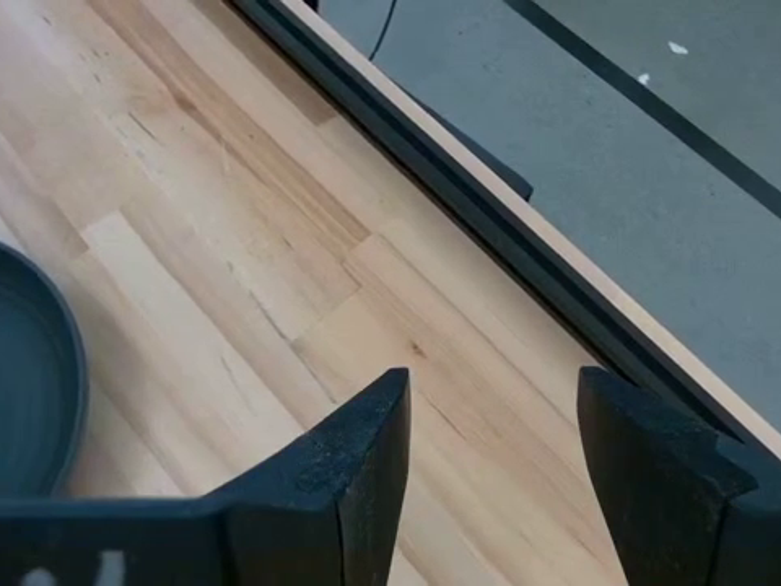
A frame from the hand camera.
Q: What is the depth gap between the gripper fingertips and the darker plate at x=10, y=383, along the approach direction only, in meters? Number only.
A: 0.117
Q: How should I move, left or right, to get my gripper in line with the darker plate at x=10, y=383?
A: left
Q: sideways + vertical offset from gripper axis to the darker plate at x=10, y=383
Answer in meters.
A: left by 0.215 and down by 0.067
